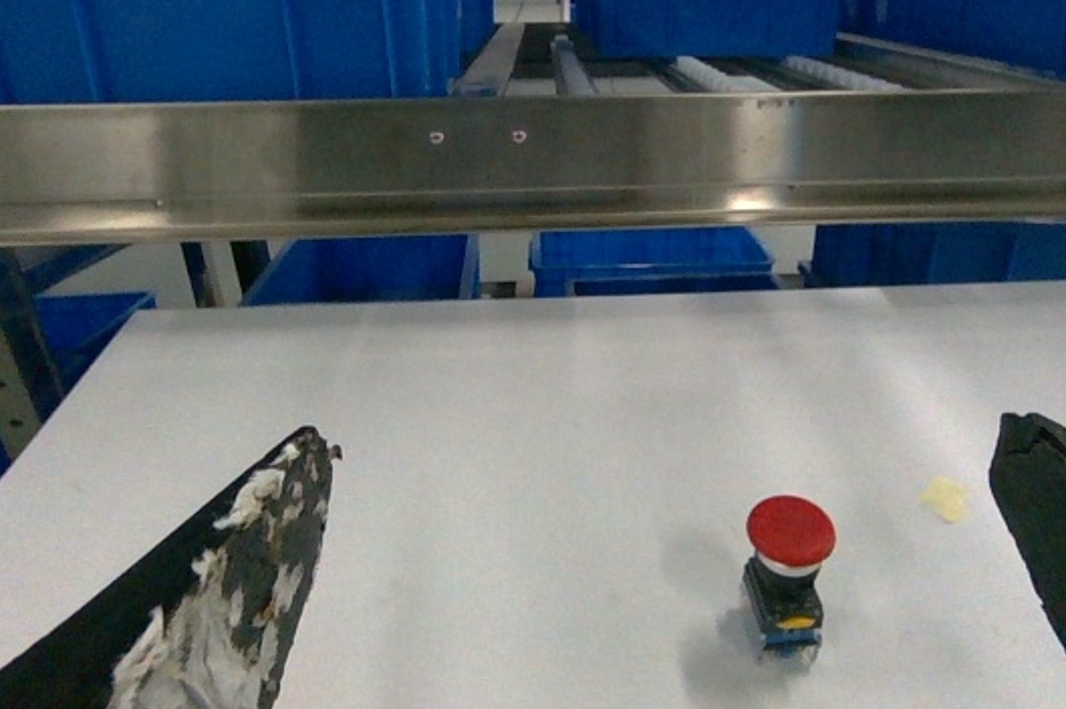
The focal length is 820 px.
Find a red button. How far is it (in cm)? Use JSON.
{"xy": [792, 532], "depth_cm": 35.2}
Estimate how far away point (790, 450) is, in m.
0.51
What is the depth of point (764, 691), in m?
0.37
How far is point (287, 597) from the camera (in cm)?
8.8
